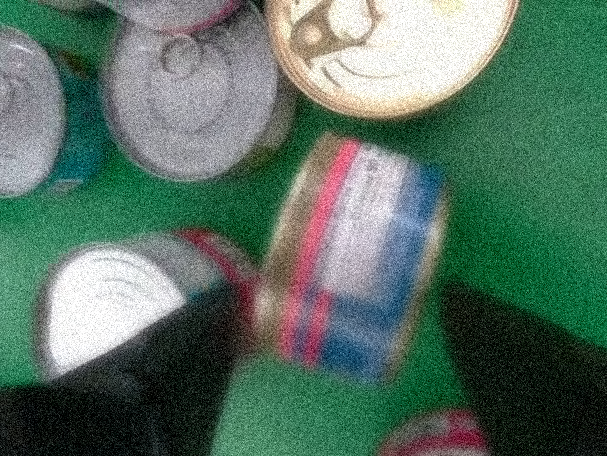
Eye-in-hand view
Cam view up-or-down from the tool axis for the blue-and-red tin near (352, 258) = Up.
